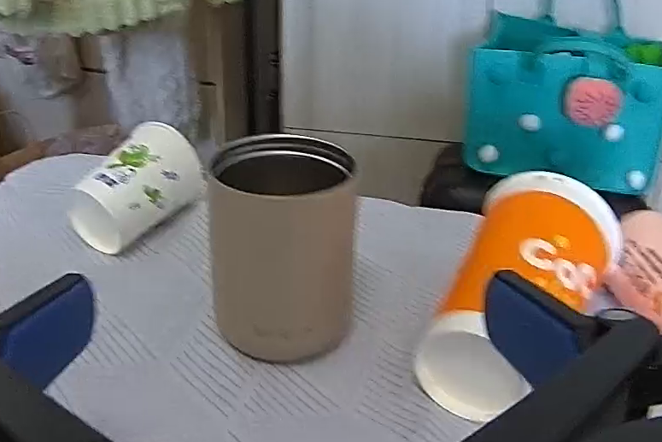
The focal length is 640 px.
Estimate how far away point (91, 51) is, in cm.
137.9
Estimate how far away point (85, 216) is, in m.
0.413
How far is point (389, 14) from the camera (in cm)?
102.6
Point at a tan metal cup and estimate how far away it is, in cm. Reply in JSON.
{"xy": [272, 286], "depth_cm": 29.7}
